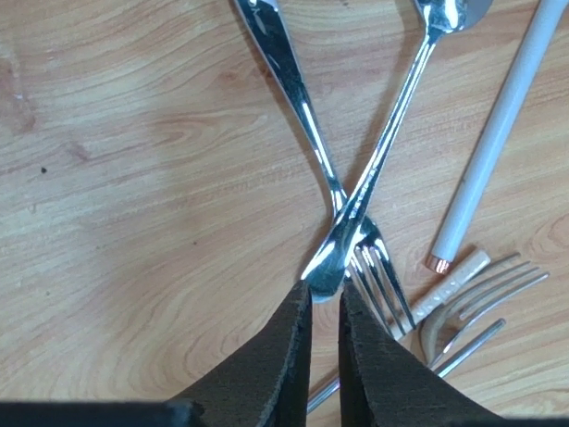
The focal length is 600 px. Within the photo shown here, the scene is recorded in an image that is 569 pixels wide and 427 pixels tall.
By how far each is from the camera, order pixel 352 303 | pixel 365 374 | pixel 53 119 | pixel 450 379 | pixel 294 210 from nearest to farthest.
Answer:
pixel 365 374, pixel 352 303, pixel 53 119, pixel 294 210, pixel 450 379

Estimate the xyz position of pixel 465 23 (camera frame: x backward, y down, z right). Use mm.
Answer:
(-226, -73, 70)

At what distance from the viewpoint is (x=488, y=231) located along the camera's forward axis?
0.26m

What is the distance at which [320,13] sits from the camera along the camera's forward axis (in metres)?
0.23

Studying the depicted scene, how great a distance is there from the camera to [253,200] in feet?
0.78

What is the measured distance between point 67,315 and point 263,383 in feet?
0.56

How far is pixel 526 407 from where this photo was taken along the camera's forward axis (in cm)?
28.5

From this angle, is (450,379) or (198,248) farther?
(450,379)

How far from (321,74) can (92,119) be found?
85 millimetres

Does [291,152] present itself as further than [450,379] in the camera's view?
No

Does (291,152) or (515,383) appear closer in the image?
(291,152)

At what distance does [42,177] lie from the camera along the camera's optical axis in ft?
0.73

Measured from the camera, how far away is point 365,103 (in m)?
0.24

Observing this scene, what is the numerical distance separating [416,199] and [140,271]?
115 millimetres

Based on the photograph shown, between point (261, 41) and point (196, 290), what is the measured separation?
9.9 centimetres

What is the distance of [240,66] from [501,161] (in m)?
0.12

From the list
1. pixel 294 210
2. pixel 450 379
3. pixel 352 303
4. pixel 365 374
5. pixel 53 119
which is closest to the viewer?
pixel 365 374

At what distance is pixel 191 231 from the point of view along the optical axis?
9.28 inches

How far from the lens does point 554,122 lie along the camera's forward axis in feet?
0.83

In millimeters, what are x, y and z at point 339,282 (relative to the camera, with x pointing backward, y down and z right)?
(-251, 29, 23)

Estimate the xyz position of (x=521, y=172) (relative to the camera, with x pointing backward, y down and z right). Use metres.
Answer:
(-0.256, -0.018, 0.104)

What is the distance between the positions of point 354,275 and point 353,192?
3.6cm

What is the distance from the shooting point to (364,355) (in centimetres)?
9.6
